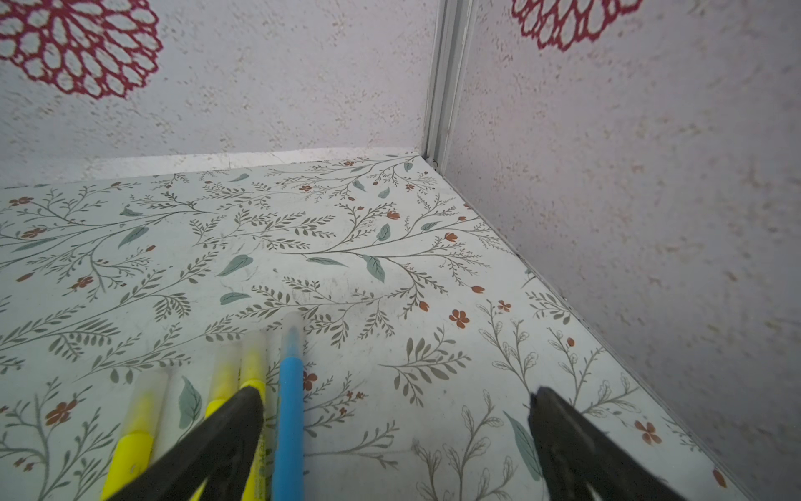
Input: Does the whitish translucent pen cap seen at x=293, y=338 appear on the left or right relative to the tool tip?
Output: Easy: left.
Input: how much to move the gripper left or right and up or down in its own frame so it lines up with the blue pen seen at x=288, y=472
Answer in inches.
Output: The sideways and vertical offset from the gripper's axis to the blue pen seen at x=288, y=472 is 2.3 inches left and 2.9 inches down.
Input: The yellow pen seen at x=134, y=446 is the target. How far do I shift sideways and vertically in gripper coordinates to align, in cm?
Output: The alignment correction needed for the yellow pen seen at x=134, y=446 in the tool frame is 14.0 centimeters left and 6.7 centimeters down.
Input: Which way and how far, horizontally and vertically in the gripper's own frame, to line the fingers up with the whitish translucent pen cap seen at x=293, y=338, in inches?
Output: In the gripper's own frame, pointing the fingers straight at the whitish translucent pen cap seen at x=293, y=338 calls for a shift of 3.1 inches left and 2.5 inches down.
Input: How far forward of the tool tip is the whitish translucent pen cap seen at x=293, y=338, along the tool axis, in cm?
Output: Around 9.5 centimeters forward.
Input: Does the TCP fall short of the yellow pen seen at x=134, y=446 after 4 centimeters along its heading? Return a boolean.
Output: False
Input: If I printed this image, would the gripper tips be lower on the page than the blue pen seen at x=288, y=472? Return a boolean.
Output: False.
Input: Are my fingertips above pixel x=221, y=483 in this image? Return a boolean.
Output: True.
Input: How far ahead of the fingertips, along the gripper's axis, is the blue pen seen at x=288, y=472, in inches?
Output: It's 0.7 inches.
